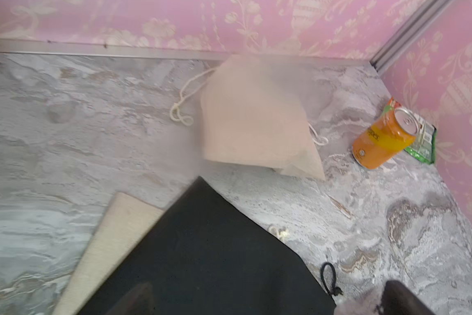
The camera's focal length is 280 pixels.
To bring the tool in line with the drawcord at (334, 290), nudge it right.
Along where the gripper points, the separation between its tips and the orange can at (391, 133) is 13.9 inches.
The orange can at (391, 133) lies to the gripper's right.
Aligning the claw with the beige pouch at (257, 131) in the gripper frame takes 0.7 inches to the left and 3.2 inches down.
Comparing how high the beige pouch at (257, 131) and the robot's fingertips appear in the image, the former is higher.
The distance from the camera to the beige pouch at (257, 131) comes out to 15.4 inches.
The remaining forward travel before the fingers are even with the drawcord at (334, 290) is 7.5 inches.
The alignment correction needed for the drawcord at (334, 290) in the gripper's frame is 3.5 inches to the right and 10.3 inches down.
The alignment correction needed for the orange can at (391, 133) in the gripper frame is 8.1 inches to the right and 4.5 inches down.
